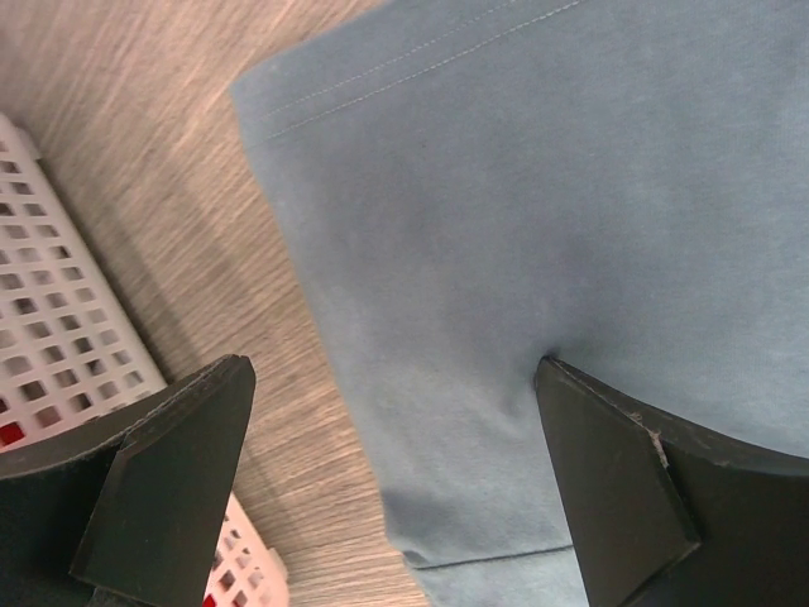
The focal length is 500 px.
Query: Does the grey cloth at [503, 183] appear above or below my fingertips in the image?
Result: above
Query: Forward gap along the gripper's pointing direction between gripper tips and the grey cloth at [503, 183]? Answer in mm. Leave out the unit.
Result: 36
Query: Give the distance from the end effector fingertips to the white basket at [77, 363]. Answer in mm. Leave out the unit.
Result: 133
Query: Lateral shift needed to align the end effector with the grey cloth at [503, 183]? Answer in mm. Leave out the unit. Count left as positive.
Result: -32
